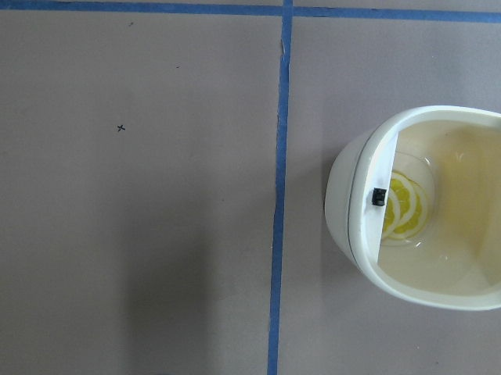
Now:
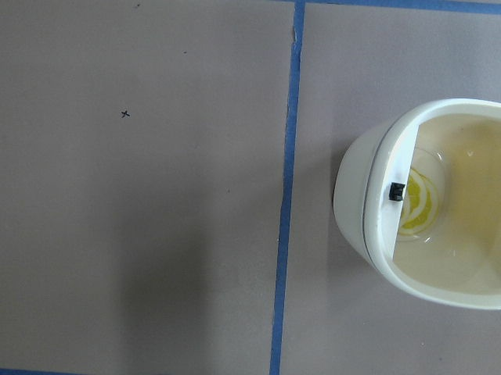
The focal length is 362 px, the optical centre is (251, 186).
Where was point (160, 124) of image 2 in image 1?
[155, 137]
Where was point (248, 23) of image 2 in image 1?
[238, 37]
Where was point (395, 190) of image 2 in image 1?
[377, 195]
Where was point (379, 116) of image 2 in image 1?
[367, 123]
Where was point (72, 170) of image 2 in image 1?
[70, 183]
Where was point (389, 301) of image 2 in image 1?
[383, 305]
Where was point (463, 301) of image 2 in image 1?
[448, 302]
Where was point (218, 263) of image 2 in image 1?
[214, 271]
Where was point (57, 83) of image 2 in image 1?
[55, 100]
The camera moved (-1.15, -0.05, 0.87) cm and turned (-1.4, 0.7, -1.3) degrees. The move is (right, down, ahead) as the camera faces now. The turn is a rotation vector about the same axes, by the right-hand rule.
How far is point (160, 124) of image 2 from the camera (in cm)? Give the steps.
Match in image 1: (155, 137)
Lens distortion: small
Without the rotation = (155, 137) rotated by (1.4, -0.7, 1.3) degrees = (151, 126)
Parallax in x = 151 - 160 = -9 px, too small to triangulate
Depth ≈ 36.4 cm
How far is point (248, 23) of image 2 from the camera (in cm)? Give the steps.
Match in image 1: (238, 37)
Lens distortion: small
Without the rotation = (238, 37) rotated by (1.4, -0.7, 1.3) degrees = (237, 26)
Parallax in x = 237 - 248 = -11 px
Pixels from centre = 237 - 251 = -14 px
Depth = (focal length * move right - pixels from centre * move ahead) / parallax = (362 * (-1.15) - (-14) * 0.87) / (-11) = (-416.3 - (-12.18)) / (-11) = -404.12 / (-11) = 36.7 cm
